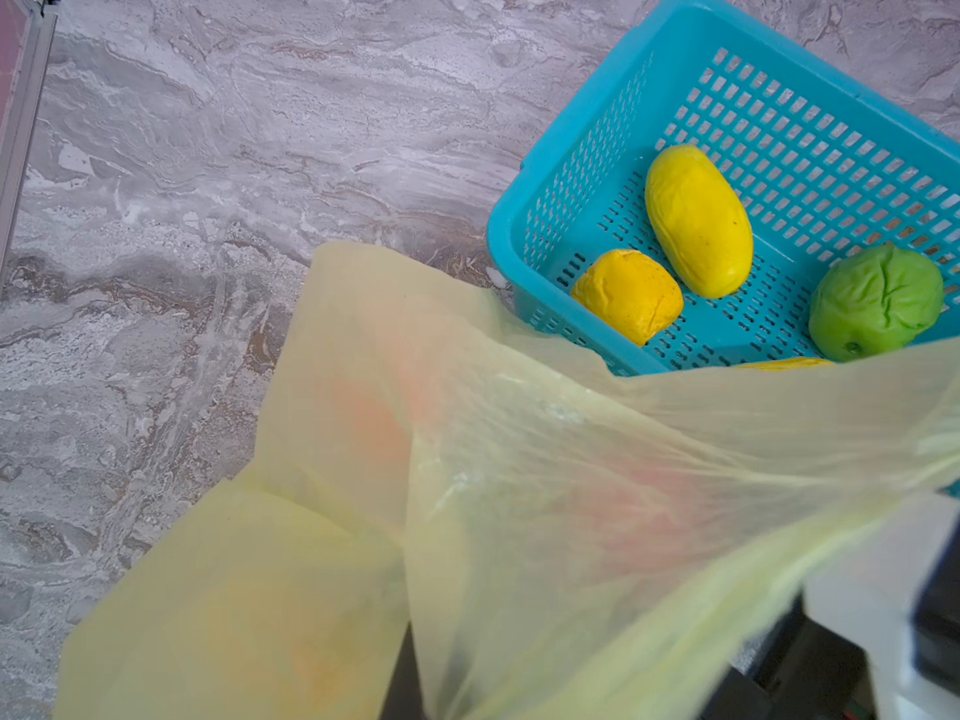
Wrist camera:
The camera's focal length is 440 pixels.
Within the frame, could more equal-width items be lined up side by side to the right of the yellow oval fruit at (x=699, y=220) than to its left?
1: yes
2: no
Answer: 2: no
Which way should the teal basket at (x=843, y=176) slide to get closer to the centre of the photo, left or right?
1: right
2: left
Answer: 2: left
